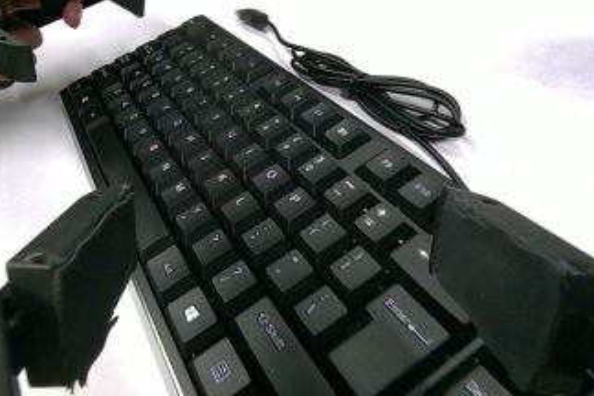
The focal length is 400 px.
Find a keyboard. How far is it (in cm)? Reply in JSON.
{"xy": [299, 305], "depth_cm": 13.7}
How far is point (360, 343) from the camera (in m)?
0.124
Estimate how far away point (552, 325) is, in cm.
6.1
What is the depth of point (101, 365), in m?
0.160
